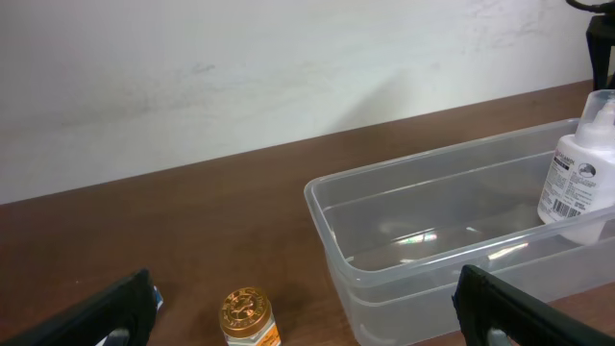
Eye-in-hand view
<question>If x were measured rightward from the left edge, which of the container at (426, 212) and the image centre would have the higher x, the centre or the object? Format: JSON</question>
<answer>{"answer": "the object"}</answer>
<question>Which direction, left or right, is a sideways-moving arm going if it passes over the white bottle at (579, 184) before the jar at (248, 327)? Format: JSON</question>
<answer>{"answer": "left"}</answer>
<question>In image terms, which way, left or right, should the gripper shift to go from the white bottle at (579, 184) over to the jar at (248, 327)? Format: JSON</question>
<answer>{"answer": "left"}</answer>
